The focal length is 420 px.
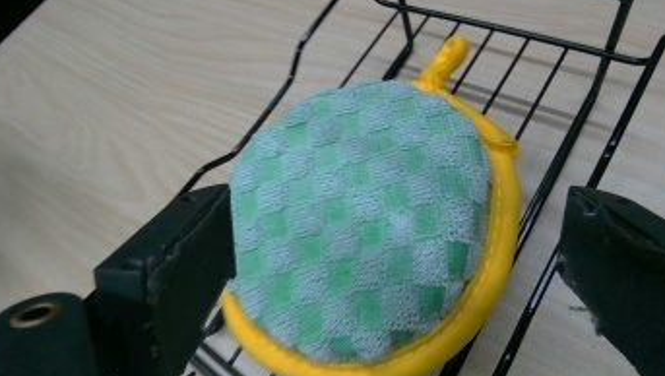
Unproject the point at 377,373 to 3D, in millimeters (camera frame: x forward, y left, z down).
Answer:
(130, -14, 57)

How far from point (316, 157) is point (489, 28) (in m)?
0.112

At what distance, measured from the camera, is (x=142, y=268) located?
6.4 cm

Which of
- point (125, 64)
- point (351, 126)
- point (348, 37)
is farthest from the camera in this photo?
point (125, 64)

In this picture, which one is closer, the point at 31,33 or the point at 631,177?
the point at 631,177

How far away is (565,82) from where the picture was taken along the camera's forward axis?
0.208 m

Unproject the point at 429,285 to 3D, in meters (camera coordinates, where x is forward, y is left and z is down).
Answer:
(0.124, -0.029, 0.029)

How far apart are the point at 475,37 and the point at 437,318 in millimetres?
177

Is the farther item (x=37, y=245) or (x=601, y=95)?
(x=37, y=245)

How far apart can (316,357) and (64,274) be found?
206mm

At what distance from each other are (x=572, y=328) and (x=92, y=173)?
0.988ft

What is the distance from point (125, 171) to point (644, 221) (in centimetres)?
29.0

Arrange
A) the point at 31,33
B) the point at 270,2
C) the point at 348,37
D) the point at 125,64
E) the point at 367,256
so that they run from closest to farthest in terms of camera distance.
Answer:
the point at 367,256 → the point at 348,37 → the point at 270,2 → the point at 125,64 → the point at 31,33

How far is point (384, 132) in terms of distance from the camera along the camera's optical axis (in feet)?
0.499

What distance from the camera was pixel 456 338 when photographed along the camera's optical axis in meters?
0.129

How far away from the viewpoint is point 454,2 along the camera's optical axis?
257mm

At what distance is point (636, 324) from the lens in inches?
2.76

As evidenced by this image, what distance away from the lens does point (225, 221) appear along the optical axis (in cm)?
9.0

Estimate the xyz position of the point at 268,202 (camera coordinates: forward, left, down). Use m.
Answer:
(0.156, 0.023, 0.005)

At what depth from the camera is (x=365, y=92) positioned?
16.5cm

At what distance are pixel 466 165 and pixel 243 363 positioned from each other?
5.49 inches

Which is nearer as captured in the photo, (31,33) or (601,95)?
(601,95)

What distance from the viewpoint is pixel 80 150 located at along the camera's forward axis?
0.315 meters
